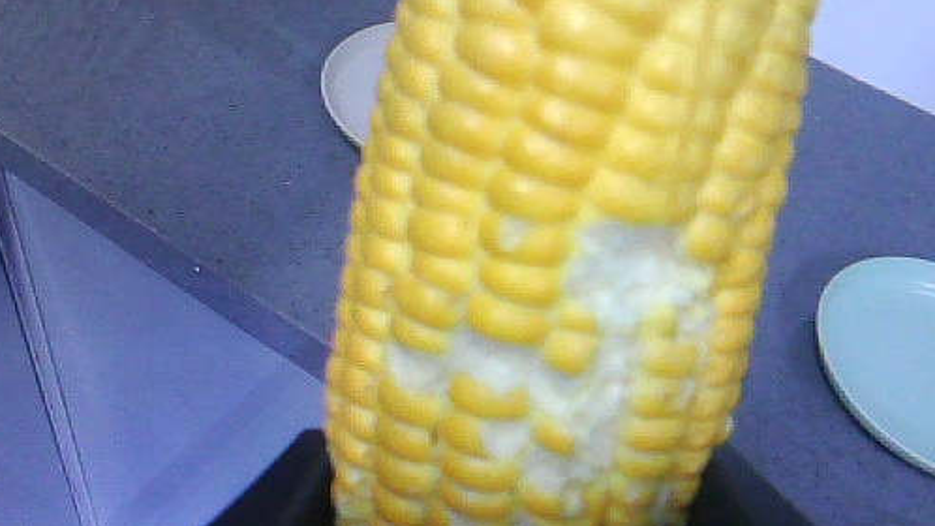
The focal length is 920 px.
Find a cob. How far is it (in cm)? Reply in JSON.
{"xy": [571, 183], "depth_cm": 8.4}
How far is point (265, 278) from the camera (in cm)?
61.8
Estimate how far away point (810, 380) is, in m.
0.638
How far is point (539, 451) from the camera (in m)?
0.091
